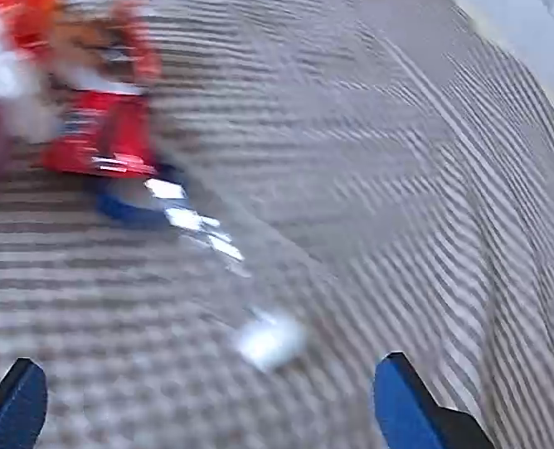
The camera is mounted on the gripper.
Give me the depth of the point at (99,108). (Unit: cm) 30 centimetres.
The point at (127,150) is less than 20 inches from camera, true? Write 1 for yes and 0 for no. 1
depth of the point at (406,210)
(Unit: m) 0.39 metres.
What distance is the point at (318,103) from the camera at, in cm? 43 centimetres.
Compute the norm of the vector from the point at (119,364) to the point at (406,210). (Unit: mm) 258 millimetres.
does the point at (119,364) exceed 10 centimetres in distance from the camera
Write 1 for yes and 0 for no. 1
